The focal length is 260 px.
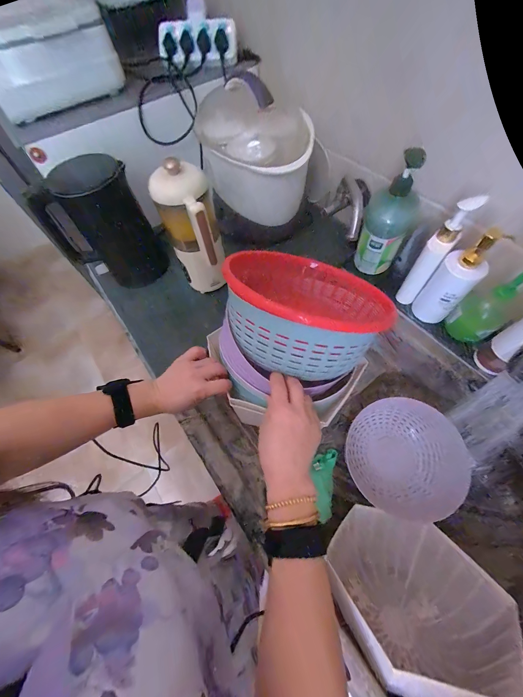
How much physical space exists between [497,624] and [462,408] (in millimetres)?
369

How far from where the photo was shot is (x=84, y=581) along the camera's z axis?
0.17 m

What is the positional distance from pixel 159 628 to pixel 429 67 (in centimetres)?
104.0

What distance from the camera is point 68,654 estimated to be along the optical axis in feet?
0.46

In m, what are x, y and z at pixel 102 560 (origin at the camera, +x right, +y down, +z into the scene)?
(-0.117, 0.155, 0.191)

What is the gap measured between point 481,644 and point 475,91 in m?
1.12

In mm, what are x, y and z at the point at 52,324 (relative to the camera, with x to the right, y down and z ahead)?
(-1277, -149, 1591)

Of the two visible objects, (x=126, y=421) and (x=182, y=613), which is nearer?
(x=182, y=613)

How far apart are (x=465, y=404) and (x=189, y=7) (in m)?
1.07

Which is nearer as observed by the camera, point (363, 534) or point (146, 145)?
point (363, 534)

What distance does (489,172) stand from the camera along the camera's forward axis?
0.71 m

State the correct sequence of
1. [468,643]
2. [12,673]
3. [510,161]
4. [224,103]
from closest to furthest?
1. [12,673]
2. [468,643]
3. [224,103]
4. [510,161]

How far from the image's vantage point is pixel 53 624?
0.15 meters

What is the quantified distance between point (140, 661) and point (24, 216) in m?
1.64

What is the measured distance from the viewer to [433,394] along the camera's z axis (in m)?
0.64

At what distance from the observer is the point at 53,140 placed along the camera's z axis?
0.53 meters

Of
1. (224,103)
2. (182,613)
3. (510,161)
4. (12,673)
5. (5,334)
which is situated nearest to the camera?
(12,673)

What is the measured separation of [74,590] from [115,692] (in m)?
0.06

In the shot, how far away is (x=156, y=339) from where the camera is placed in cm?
81.1

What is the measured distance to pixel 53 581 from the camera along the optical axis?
165 mm

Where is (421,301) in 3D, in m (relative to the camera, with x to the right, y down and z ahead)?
(0.361, -0.106, 0.587)

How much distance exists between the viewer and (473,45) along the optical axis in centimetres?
56.7

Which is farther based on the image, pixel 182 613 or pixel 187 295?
pixel 187 295
